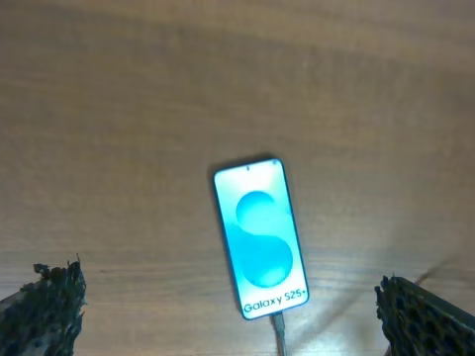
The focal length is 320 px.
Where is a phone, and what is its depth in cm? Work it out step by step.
Position in the image: (251, 187)
Endpoints: (246, 164), (276, 312)
Apparent size = sqrt((276 - 246)^2 + (312 - 164)^2) = 151 px
Real size: about 15.7 cm
Distance from the camera = focal length * real size / apparent size = 320 * 15.7 / 151 = 33.3 cm
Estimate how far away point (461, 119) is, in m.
0.40
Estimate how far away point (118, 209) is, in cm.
31.2
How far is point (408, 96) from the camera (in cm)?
38.0
